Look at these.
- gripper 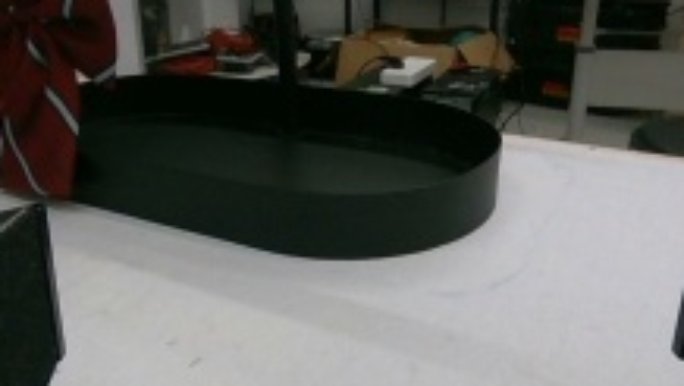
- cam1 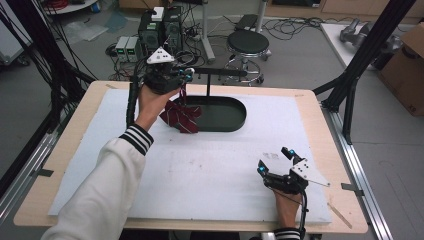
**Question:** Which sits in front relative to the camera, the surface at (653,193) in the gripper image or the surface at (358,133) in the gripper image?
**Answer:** surface at (653,193) in the gripper image

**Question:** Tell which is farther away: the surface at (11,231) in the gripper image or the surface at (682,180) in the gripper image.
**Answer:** surface at (682,180) in the gripper image

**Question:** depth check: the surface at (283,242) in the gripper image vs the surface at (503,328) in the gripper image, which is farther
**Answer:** surface at (283,242) in the gripper image

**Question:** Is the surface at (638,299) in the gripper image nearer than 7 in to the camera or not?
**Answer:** no

